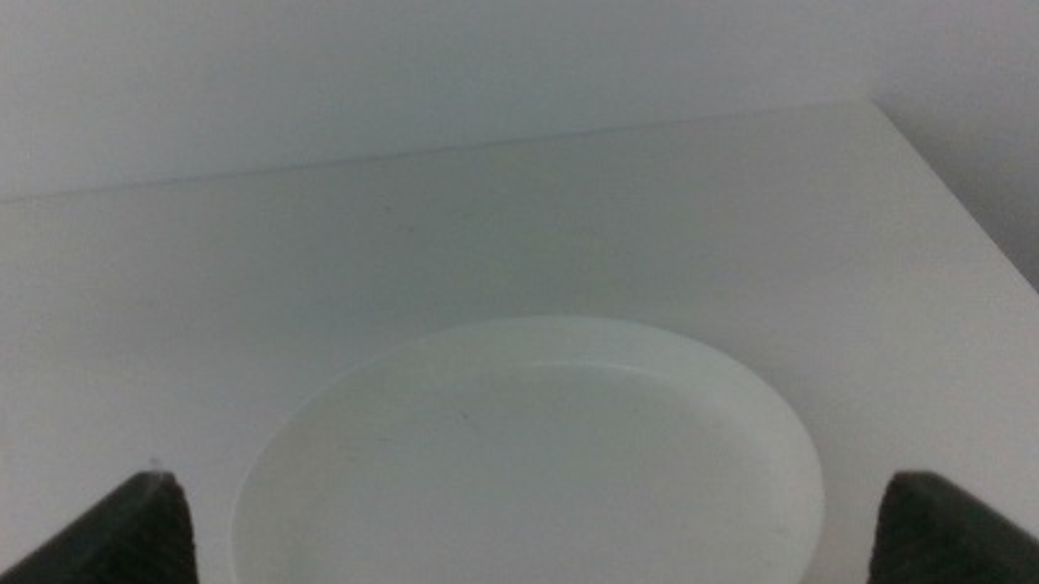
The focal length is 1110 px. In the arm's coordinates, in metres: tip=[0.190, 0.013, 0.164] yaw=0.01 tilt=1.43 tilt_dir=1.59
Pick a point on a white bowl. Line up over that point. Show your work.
White bowl: at (530, 503)
Going straight down, the gripper lands: below the picture
Offset right in the picture ≈ -0.003 m
Offset up in the picture ≈ 0.194 m
Picture right, in the arm's axes = (cos(yaw), sin(yaw)) = (cos(0.01), sin(0.01)) = (1.000, 0.010)
Picture up, in the arm's axes = (-sin(yaw), cos(yaw)) = (-0.010, 1.000)
Move = offset right * picture right + offset up * picture up = -0.003 * (1.000, 0.010) + 0.194 * (-0.010, 1.000) = (-0.005, 0.194) m
Goal = tip + move = (0.190, 0.013) + (-0.005, 0.194) = (0.185, 0.207) m
Distance to move = sqrt((-0.005)^2 + 0.194^2) = 0.194 m
Lined up to begin with (within 0.02 m)? 0.194 >= 0.02, so no
